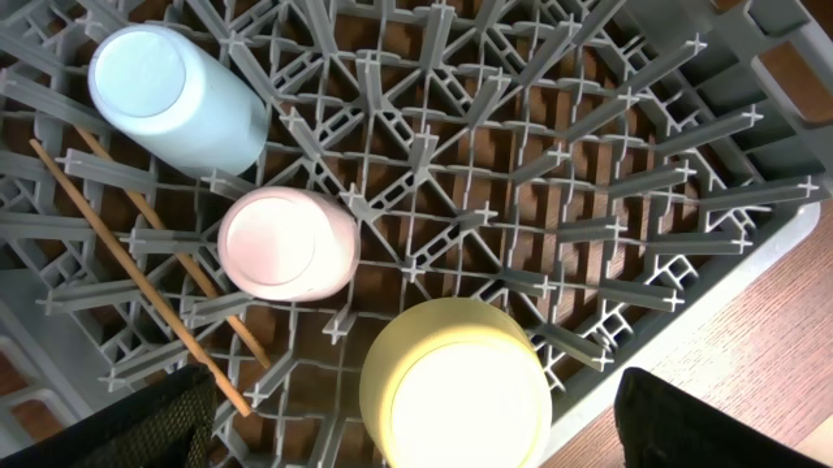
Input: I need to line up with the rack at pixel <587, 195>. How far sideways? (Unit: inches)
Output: 5.4in to the right.
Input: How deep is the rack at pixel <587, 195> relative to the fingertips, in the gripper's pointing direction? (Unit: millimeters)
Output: Roughly 245mm.
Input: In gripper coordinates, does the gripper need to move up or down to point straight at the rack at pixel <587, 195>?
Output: Down.
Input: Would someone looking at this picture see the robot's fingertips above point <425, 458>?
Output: Yes.
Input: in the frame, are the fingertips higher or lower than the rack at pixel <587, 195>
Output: Lower.
